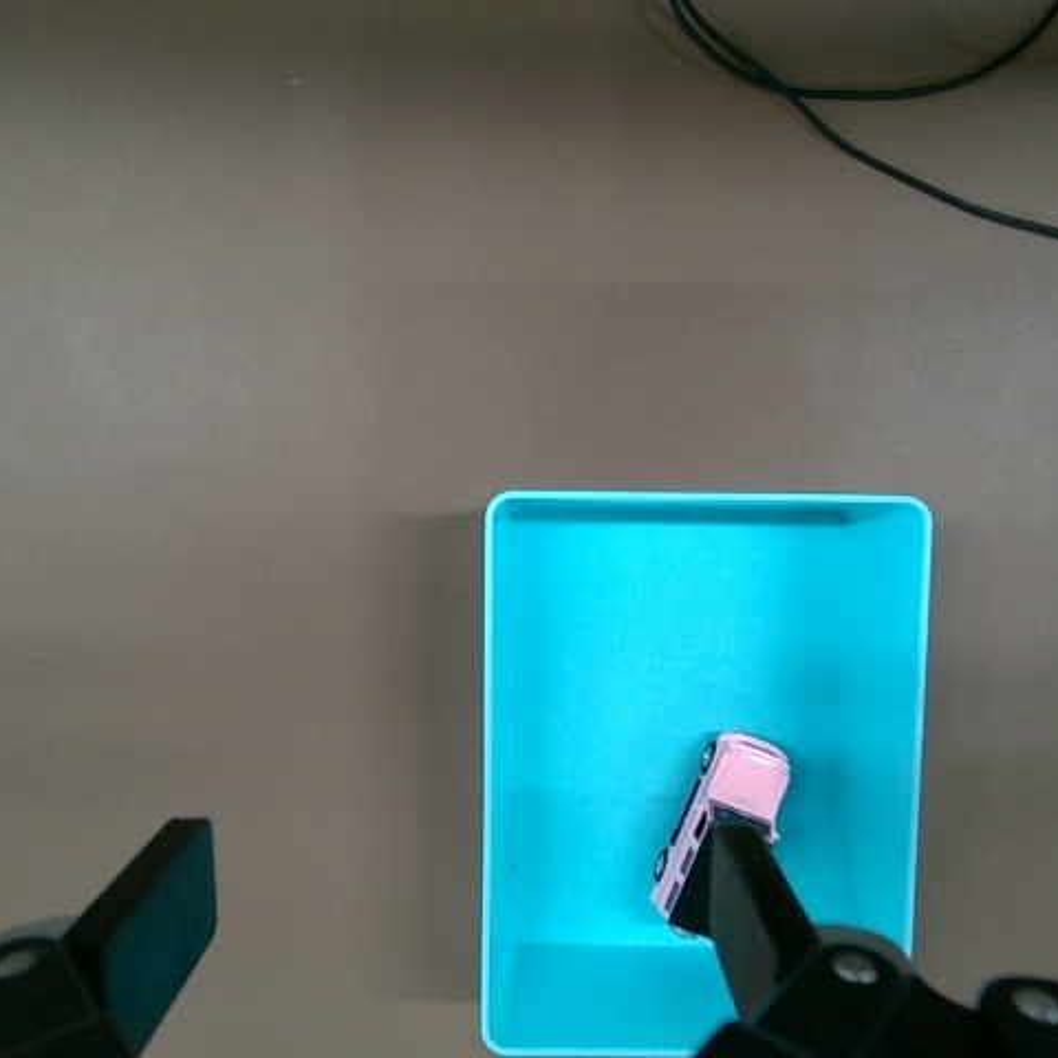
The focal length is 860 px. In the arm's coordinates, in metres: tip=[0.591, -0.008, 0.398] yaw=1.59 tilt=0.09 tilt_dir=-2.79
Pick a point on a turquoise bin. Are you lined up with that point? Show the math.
Turquoise bin: at (657, 622)
Where the gripper would land: (521, 601)
Offset right in the image ≈ 0.090 m
Offset up in the image ≈ -0.016 m
Image right, in the arm's axes = (cos(yaw), sin(yaw)) = (cos(1.59), sin(1.59)) = (-0.019, 1.000)
Image up, in the arm's axes = (-sin(yaw), cos(yaw)) = (-1.000, -0.019)
Move = offset right × image right + offset up × image up = 0.090 × (-0.019, 1.000) + (-0.016) × (-1.000, -0.019) = (0.014, 0.090) m
Goal = tip + move = (0.591, -0.008) + (0.014, 0.090) = (0.605, 0.082) m
Length of the move = √(0.014² + 0.090²) = 0.091 m
Lined up (within 0.02 m)? 0.091 ≥ 0.02, so no
